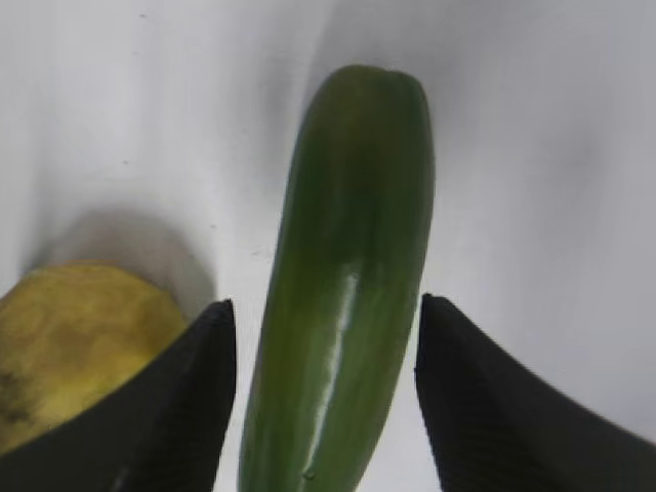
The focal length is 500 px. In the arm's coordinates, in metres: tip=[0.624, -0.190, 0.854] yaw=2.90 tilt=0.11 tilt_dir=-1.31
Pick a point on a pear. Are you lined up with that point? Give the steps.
Pear: at (72, 339)
Spot straight below the gripper: (327, 293)
Gap right in the image: about -0.069 m
Gap up in the image: about -0.010 m
Image right, in the arm's axes = (cos(yaw), sin(yaw)) = (cos(2.90), sin(2.90)) = (-0.971, 0.239)
Image up, in the arm's axes = (-sin(yaw), cos(yaw)) = (-0.239, -0.971)
Move = gap right * image right + gap up * image up = -0.069 * (-0.971, 0.239) + (-0.010) * (-0.239, -0.971) = (0.069, -0.007) m
Target = tip + move = (0.624, -0.190) + (0.069, -0.007) = (0.693, -0.197) m
Distance to move = sqrt(0.069^2 + (-0.007)^2) = 0.069 m
Lined up (within 0.02 m)? 0.069 >= 0.02, so no
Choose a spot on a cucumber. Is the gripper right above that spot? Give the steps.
Cucumber: at (354, 205)
Spot straight below the gripper: (327, 293)
Gap right in the image: about 0.007 m
Gap up in the image: about 0.024 m
Image right, in the arm's axes = (cos(yaw), sin(yaw)) = (cos(2.90), sin(2.90)) = (-0.971, 0.239)
Image up, in the arm's axes = (-sin(yaw), cos(yaw)) = (-0.239, -0.971)
Move = gap right * image right + gap up * image up = 0.007 * (-0.971, 0.239) + 0.024 * (-0.239, -0.971) = (-0.013, -0.022) m
Target = tip + move = (0.624, -0.190) + (-0.013, -0.022) = (0.611, -0.212) m
Distance to move = sqrt((-0.013)^2 + (-0.022)^2) = 0.026 m
Lined up (within 0.02 m)? 0.026 >= 0.02, so no
